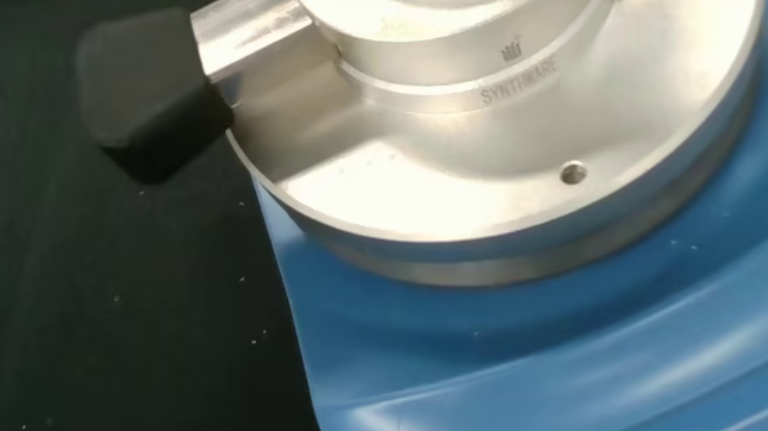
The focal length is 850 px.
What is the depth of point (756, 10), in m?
0.198
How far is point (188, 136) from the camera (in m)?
0.213
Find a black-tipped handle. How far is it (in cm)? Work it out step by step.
Location: (153, 107)
Endpoints: (85, 123), (203, 71)
Span in pixels = sqrt((203 - 85)^2 + (123 - 71)^2) = 129 px
Real span ≈ 3.1 cm
Depth = focal length * real span / span in pixels = 850 * 3.1 / 129 = 20.4 cm
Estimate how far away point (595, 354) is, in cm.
20.4
